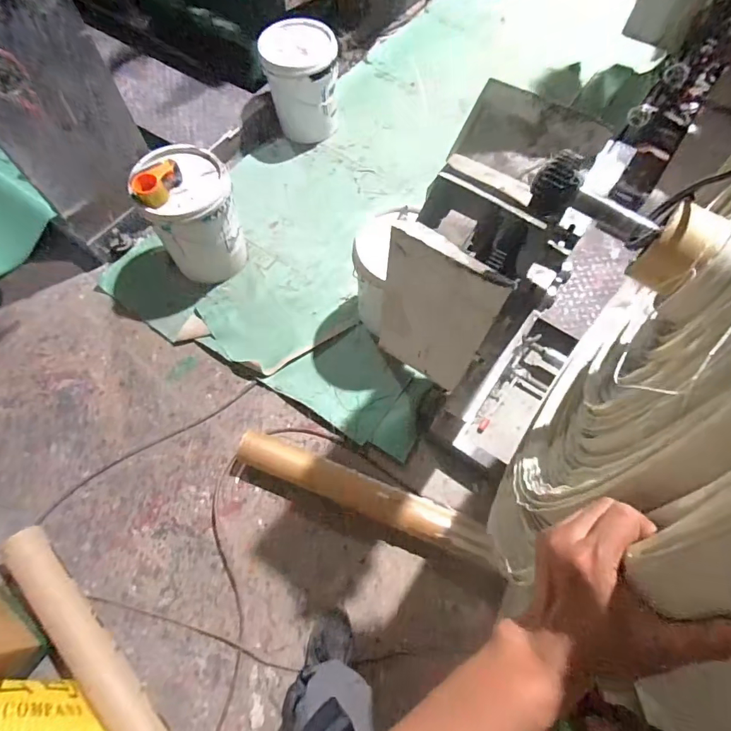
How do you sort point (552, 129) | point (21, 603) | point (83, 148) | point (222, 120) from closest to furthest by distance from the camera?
point (552, 129), point (21, 603), point (83, 148), point (222, 120)

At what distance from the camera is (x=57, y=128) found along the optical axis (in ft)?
4.451

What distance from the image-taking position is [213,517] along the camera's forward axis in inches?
51.60

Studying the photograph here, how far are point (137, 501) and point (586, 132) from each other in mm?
1488

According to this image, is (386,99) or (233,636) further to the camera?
(386,99)

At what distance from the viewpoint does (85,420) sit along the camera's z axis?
56.22 inches

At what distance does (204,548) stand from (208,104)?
1948 millimetres

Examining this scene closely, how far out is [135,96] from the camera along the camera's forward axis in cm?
205.2

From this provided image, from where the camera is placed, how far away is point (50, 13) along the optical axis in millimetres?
1230

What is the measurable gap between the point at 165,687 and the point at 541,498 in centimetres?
118.6

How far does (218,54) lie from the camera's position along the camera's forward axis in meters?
2.069

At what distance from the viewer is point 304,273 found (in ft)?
5.808

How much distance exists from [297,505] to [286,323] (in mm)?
643

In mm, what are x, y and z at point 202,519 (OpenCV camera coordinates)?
(-497, 468, 1311)

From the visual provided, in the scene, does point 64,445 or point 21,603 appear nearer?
point 21,603

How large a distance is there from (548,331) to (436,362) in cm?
73.8

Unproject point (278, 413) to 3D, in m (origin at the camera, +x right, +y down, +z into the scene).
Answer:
(-0.296, 0.161, 1.456)

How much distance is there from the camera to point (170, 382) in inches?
59.15

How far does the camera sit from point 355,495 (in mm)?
1237

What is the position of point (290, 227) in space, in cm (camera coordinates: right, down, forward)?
(-32.4, -59.3, 185.2)

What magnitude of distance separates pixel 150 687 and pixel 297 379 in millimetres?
931

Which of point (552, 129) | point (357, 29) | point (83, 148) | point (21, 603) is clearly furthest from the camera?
point (357, 29)
